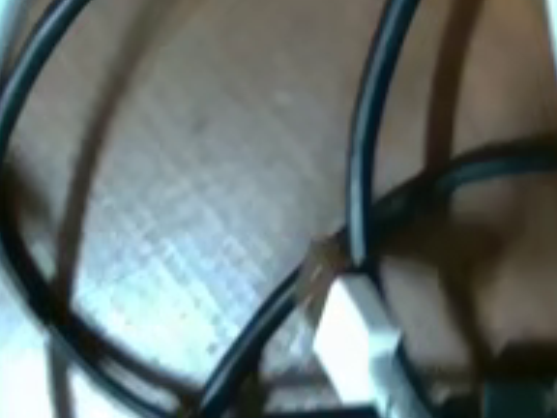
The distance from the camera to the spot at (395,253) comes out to 0.166 metres.
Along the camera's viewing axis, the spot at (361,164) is 0.157 metres out.
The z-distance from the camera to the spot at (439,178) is 0.161 metres.
